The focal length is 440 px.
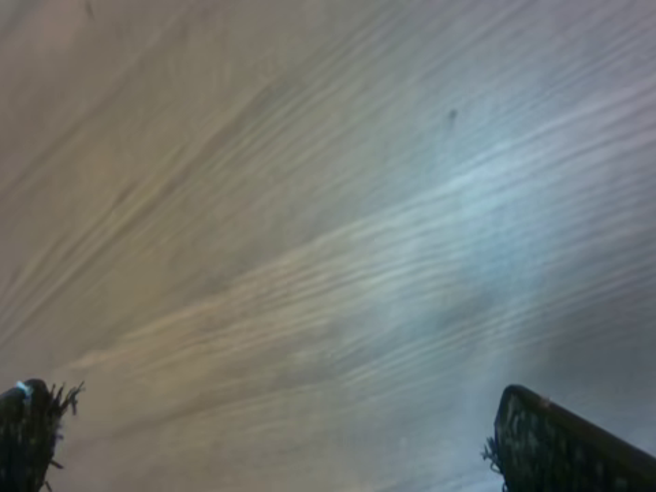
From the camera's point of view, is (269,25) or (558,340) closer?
(558,340)

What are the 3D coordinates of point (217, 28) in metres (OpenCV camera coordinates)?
(-0.088, -0.175, 0.346)

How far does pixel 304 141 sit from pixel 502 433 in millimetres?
252

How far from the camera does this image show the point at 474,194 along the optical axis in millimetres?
272

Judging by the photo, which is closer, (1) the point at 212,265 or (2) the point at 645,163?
(2) the point at 645,163

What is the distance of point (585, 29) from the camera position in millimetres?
252

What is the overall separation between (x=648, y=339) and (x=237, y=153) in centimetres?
27.7

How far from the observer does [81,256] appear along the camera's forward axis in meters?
0.403

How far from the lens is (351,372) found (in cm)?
29.9

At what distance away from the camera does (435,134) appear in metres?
0.281

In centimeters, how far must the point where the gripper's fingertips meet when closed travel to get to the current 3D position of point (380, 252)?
20.5

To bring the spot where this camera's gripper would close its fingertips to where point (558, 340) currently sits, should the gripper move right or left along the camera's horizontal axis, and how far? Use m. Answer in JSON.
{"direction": "right", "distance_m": 0.135}

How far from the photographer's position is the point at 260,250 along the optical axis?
32.7 centimetres

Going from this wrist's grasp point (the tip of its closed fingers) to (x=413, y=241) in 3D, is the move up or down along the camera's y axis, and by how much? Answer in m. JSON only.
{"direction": "up", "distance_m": 0.037}

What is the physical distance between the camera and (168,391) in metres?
0.359

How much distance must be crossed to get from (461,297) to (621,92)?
5.35 inches

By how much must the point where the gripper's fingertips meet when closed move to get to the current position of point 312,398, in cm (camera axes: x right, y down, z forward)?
(-0.2, 7.2, 21.5)

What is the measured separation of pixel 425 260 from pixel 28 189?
0.413 m

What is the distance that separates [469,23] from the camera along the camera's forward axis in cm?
27.4

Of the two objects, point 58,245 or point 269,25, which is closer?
point 269,25

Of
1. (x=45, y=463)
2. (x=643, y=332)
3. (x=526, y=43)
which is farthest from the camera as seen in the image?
(x=526, y=43)

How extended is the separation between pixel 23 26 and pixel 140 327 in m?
0.360

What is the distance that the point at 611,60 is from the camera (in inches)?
9.74

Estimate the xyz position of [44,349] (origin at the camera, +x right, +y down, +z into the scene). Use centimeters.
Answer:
(-28.8, 10.5, 42.2)

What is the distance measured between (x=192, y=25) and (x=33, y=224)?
0.264 m

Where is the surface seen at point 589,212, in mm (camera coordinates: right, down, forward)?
(139, -18, 250)

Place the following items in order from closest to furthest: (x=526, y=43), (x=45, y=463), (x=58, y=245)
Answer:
(x=45, y=463)
(x=526, y=43)
(x=58, y=245)
